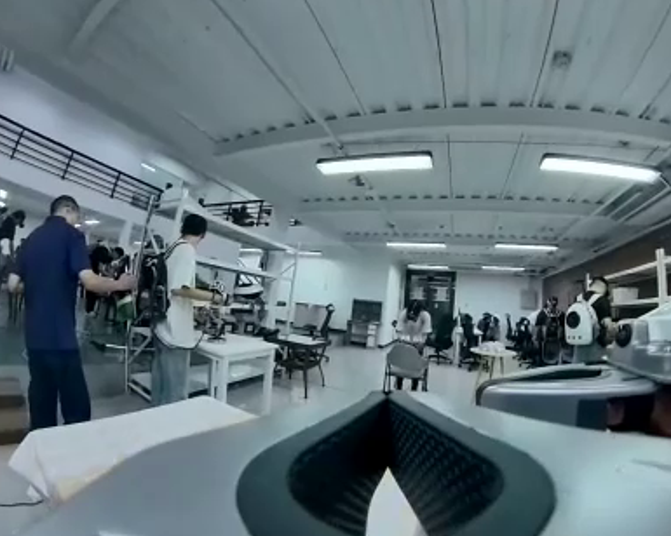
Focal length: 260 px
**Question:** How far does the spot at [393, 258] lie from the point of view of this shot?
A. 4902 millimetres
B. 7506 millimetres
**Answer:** A.

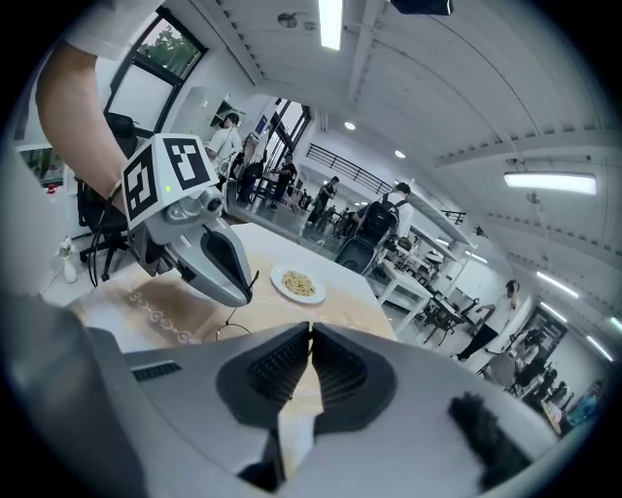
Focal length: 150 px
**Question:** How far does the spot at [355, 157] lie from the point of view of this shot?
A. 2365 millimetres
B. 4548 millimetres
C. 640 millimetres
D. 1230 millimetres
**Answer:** B.

